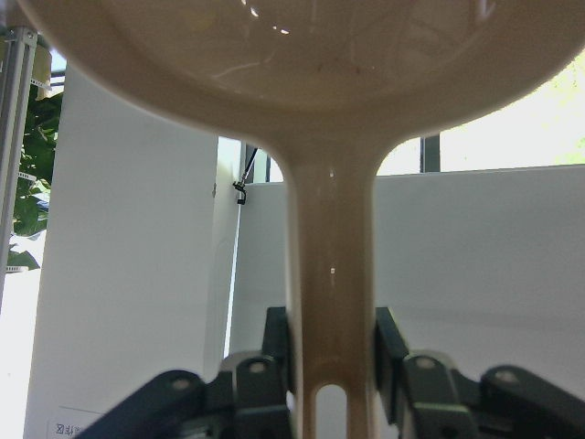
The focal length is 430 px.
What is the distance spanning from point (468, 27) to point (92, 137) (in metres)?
2.23

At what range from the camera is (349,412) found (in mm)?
143

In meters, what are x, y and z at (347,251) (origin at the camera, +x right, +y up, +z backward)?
(0.016, -0.011, -0.144)

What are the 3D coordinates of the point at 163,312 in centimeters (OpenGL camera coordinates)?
(-56.2, -38.7, -175.9)

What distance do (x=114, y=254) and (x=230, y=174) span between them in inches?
24.61

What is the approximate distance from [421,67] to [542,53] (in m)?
0.05

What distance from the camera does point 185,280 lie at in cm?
175.9

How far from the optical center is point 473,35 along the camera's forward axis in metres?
0.18

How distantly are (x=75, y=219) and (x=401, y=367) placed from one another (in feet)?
7.19

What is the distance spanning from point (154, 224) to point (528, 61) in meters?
1.85

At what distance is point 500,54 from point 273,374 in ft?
0.50

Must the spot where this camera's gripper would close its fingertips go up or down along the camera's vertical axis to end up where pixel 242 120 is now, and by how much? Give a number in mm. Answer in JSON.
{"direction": "up", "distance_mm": 75}

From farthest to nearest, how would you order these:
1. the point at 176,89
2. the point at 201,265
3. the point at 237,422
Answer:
the point at 201,265
the point at 176,89
the point at 237,422

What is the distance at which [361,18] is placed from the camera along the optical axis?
0.19 metres

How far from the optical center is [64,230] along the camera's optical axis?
202.0 cm

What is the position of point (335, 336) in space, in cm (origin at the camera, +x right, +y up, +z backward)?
(1.2, -3.9, -14.3)

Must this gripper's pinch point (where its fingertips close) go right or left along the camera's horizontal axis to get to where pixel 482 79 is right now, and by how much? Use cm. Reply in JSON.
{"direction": "right", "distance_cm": 6.2}

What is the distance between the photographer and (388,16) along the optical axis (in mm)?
186

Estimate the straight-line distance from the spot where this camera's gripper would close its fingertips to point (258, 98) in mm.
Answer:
103

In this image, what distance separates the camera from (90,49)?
5.93 inches

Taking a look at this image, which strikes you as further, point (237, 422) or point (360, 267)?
point (360, 267)

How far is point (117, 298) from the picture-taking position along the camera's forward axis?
183.9cm

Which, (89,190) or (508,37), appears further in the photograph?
(89,190)

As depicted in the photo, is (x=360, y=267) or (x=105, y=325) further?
(x=105, y=325)

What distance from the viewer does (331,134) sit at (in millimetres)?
149

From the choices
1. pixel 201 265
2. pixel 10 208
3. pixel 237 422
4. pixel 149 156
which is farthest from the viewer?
pixel 149 156

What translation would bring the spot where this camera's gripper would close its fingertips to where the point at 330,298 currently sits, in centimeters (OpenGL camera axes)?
(-0.1, 1.2, 1.6)
